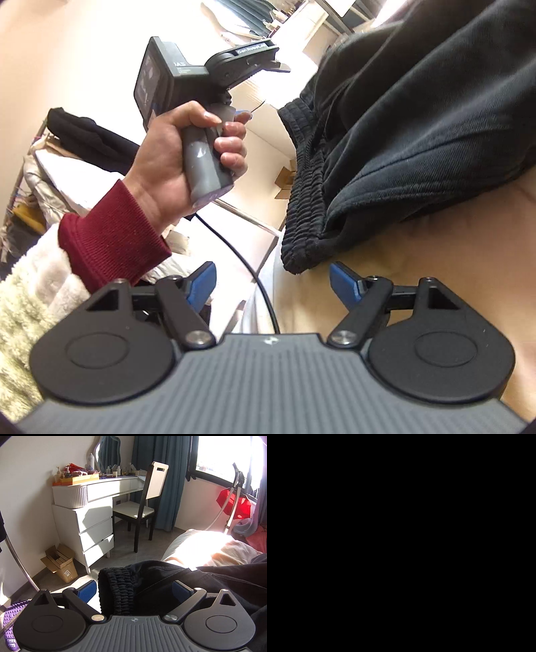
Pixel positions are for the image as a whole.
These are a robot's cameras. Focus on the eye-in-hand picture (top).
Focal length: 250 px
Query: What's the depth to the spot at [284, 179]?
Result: 157.4 cm
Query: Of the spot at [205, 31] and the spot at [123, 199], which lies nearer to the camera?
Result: The spot at [123, 199]
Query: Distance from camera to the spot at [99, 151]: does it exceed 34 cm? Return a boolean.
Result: True
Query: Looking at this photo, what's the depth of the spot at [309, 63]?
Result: 114.3 cm
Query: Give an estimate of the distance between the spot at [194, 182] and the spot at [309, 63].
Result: 120.1 cm
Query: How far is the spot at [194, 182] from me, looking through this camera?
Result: 22.5 cm
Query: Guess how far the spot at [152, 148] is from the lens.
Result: 22.1 cm
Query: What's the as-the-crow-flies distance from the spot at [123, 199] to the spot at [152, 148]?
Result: 6.1 cm
